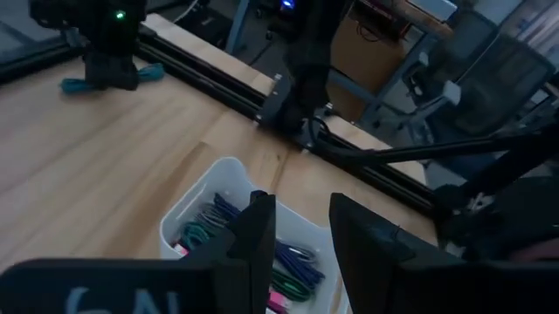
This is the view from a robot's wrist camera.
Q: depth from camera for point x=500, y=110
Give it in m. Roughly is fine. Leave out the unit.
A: 1.77
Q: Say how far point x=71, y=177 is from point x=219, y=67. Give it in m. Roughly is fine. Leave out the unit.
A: 0.37
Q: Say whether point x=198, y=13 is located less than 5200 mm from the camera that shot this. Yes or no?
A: yes
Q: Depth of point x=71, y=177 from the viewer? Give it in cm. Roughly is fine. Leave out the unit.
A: 32
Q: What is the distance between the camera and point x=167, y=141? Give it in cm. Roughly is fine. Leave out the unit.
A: 42
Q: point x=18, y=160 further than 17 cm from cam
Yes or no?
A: yes
